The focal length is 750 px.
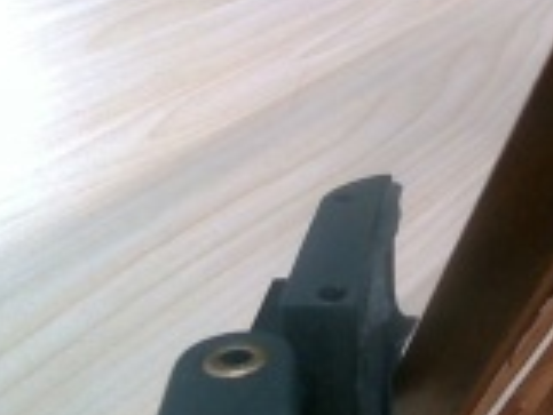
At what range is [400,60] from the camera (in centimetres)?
39.9

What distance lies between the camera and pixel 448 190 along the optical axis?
327 mm

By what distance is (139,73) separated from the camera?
362 millimetres

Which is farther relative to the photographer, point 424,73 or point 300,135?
point 424,73

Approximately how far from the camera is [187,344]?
25.7cm

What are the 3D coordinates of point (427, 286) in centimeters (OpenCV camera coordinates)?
(5.9, 3.1, 28.4)

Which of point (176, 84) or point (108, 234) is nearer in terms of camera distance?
point (108, 234)

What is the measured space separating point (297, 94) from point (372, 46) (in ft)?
0.23

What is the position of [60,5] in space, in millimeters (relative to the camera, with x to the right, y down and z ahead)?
(-104, -101, 396)

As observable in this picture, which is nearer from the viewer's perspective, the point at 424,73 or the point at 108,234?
the point at 108,234

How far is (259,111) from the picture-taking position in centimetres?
35.2

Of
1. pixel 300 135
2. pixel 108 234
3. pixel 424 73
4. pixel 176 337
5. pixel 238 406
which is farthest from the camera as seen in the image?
pixel 424 73

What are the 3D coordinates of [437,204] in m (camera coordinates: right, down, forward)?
(0.071, -0.002, 0.318)

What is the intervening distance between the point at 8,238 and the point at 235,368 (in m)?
0.23

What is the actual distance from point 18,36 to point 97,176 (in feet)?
0.34

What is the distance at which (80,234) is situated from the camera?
28.8 centimetres

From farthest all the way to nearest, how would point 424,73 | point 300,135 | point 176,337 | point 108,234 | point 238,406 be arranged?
point 424,73, point 300,135, point 108,234, point 176,337, point 238,406

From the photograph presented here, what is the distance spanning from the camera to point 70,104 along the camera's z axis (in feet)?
1.12

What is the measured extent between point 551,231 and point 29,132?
28.9 cm

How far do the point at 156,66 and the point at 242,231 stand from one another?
0.369 ft

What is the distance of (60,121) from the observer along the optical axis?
1.088ft

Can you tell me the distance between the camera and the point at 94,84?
352 mm

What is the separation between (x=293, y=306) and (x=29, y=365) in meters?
0.19
